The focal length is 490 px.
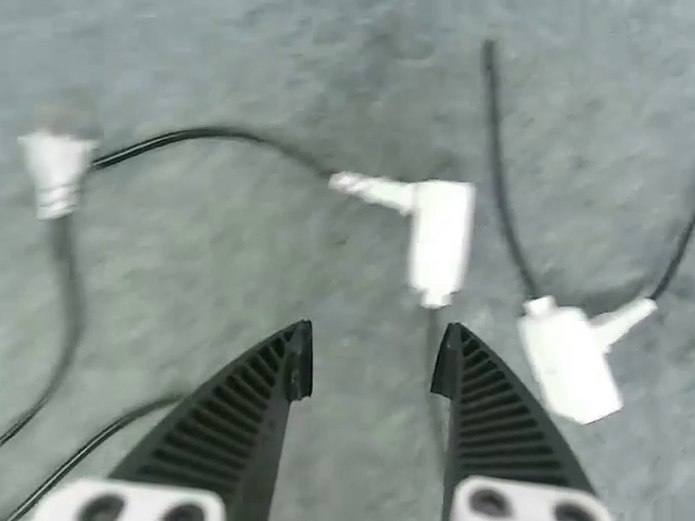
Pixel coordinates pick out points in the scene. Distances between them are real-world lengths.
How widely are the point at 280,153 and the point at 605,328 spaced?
176mm

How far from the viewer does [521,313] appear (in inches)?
9.67

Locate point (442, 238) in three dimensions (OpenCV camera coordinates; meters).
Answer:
(0.037, -0.010, 0.211)

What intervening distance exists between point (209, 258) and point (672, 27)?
264 mm

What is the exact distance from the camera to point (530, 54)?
0.249 metres

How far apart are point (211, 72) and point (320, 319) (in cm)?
13.6

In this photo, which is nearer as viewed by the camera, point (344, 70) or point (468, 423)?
point (468, 423)

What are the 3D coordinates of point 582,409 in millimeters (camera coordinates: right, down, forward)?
(98, 65, 214)

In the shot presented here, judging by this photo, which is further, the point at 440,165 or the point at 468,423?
the point at 440,165

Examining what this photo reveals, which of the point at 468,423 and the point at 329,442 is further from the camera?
the point at 329,442

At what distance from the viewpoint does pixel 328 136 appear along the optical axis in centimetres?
24.7

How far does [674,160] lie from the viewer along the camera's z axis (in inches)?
9.75

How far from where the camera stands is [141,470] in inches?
3.19

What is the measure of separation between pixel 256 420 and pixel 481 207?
0.181 m

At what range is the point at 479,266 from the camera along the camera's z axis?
246 mm

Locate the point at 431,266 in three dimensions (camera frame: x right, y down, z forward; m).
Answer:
(0.032, 0.002, 0.214)

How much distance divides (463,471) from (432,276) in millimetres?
135

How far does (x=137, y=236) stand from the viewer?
245mm

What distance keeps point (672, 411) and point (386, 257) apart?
0.529ft

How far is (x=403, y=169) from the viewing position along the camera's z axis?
24.7 cm

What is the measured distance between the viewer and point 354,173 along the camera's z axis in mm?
246
